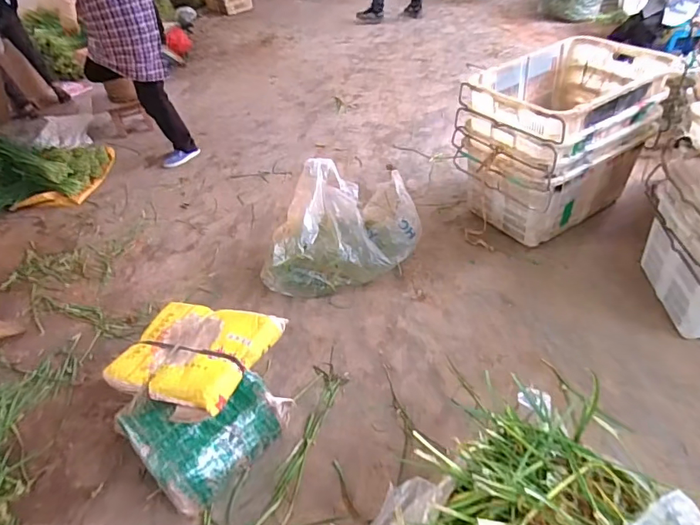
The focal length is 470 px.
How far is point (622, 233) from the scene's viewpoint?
6.419 ft

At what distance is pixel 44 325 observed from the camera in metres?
1.884

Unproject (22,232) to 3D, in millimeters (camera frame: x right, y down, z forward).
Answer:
(-1720, -156, 2443)

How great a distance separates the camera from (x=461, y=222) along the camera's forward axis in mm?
2081

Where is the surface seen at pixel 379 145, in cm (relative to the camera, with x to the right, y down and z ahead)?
(17.0, -67.2, 269.9)

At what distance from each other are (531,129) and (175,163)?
78.47 inches

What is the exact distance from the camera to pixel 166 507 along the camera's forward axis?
1.275 m

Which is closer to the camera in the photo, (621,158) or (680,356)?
(680,356)

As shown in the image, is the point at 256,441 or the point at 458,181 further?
the point at 458,181

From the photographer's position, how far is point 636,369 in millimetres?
1426

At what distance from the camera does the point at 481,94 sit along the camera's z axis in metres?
1.762

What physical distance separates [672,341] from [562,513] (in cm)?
98.1

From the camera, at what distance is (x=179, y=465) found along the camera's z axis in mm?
1178

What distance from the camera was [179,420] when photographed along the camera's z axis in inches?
49.79

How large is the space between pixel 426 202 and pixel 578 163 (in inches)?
29.83

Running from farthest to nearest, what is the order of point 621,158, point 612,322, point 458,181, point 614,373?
point 458,181 > point 621,158 > point 612,322 > point 614,373

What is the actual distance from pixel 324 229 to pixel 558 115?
0.897 meters

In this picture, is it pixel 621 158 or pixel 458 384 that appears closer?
pixel 458 384

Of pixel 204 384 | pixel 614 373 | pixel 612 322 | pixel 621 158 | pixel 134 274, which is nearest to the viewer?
pixel 204 384

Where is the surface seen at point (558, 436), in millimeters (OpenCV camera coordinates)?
(424, 355, 956)

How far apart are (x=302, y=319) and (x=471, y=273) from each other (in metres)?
0.685

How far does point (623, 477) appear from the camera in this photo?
87.4 cm

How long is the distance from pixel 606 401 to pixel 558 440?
21.51 inches
